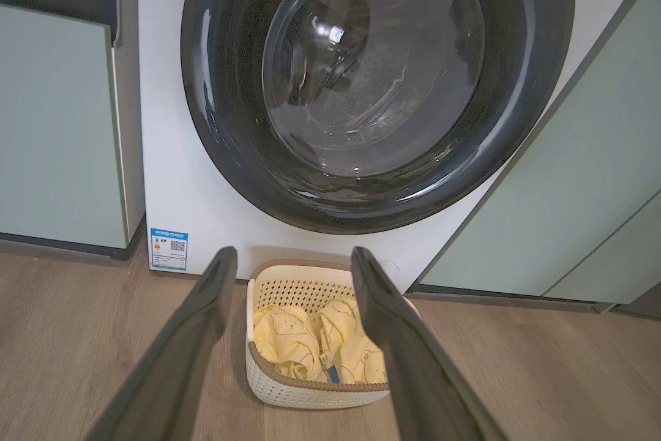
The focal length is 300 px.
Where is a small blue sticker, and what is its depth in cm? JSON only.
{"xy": [168, 241], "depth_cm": 57.2}
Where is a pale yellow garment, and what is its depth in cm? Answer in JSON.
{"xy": [285, 339], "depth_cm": 51.7}
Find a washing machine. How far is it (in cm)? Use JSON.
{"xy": [342, 112], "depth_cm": 45.4}
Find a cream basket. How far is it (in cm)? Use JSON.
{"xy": [304, 283], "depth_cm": 60.4}
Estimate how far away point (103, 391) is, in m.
0.462
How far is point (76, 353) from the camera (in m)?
0.495
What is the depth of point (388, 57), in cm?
40.7
